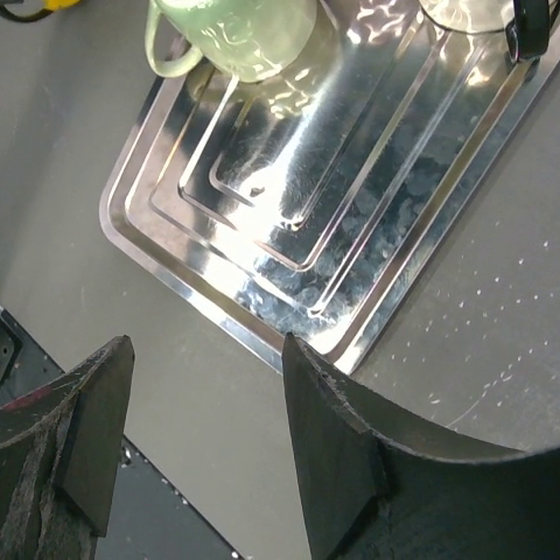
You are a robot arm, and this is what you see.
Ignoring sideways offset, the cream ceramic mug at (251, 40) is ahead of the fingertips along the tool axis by 23.3 cm.
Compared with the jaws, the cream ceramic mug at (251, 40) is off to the right.
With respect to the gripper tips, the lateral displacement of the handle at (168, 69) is 3.6 cm left.
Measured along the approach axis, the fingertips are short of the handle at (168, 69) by 28.4 cm.
